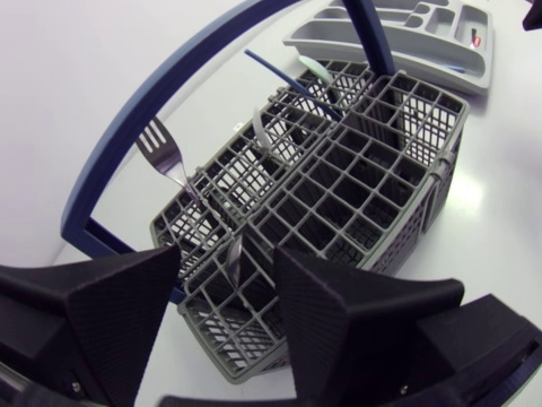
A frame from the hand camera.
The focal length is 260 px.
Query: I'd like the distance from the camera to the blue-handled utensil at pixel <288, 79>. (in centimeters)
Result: approx. 17.6 centimetres
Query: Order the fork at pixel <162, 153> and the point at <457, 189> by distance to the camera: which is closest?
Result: the fork at pixel <162, 153>
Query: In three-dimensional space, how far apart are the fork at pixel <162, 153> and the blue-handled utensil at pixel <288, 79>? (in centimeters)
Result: approx. 11.0 centimetres
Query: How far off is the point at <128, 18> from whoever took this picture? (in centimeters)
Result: approx. 40.0 centimetres
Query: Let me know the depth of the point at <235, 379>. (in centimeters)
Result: approx. 10.8 centimetres
